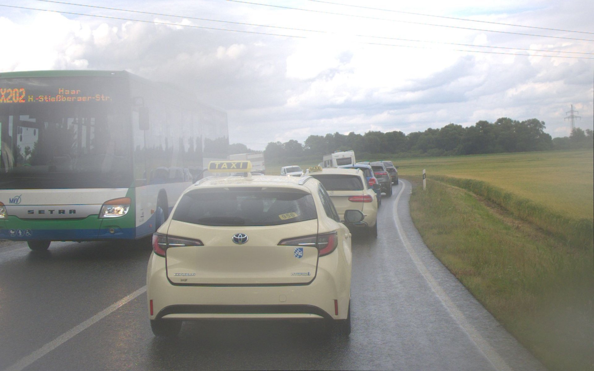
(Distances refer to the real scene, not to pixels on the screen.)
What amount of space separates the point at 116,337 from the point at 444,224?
662 inches

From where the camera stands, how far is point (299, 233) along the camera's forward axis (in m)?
8.36

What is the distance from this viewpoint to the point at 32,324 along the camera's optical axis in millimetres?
10348

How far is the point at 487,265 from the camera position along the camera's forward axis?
1611 cm

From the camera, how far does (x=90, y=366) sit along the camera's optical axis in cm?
822

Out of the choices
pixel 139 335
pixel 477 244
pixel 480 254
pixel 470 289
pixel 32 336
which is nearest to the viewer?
pixel 139 335

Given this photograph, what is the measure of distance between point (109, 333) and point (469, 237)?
1225cm

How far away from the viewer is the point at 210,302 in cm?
820

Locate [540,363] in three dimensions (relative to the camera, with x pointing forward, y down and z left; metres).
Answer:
(8.34, 1.42, -1.93)

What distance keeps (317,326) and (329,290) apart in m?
0.29

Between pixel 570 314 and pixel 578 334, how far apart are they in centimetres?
116

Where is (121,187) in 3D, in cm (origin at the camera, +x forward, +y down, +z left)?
(1775, 10, 290)

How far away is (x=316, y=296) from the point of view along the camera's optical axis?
8.22m

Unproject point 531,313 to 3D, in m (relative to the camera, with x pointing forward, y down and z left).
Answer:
(11.05, 1.36, -2.47)

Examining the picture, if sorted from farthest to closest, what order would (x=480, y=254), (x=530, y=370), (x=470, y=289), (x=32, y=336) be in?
(x=480, y=254) > (x=470, y=289) > (x=32, y=336) > (x=530, y=370)

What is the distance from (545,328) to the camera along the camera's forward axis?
1005 centimetres

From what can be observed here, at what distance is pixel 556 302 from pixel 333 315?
378 centimetres

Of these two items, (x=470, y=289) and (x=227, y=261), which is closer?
(x=227, y=261)

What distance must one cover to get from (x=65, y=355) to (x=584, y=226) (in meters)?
20.2

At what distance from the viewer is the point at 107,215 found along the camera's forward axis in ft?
58.2

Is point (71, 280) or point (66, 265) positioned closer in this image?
point (71, 280)

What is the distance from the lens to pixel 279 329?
324 inches

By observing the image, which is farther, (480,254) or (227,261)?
(480,254)
